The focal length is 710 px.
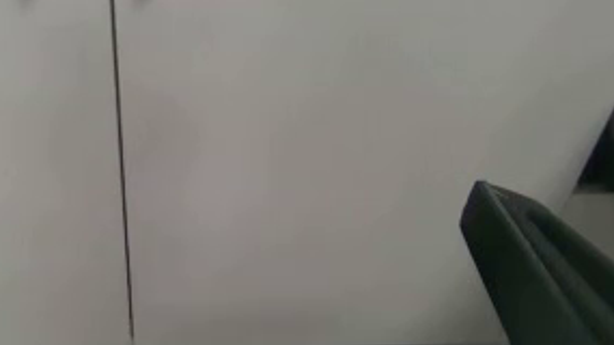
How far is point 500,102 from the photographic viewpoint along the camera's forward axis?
598 mm

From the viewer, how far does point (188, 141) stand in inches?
22.01

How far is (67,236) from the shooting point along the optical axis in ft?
1.947

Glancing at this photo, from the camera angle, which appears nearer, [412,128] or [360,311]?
[412,128]

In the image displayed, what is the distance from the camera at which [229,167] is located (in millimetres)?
585

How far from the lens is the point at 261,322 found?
0.719 meters

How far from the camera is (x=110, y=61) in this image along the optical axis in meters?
0.500

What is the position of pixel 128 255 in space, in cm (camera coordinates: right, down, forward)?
(-16.3, 7.5, 62.2)

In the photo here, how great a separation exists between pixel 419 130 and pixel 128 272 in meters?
0.283

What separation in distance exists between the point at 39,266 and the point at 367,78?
33.0 cm

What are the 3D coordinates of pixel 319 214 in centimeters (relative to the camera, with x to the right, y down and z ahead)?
(0.9, 3.8, 63.9)

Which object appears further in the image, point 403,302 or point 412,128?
point 403,302

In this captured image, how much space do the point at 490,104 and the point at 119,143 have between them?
29.2cm

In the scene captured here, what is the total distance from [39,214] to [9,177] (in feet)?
0.150

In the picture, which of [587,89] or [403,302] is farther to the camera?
[403,302]

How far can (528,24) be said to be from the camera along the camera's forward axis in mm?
559

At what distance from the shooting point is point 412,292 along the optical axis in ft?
2.397

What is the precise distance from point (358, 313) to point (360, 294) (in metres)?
0.031

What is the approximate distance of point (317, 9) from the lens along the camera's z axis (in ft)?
1.684

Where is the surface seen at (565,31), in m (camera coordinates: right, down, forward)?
(0.181, -0.100, 0.568)

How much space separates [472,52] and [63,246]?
1.212ft
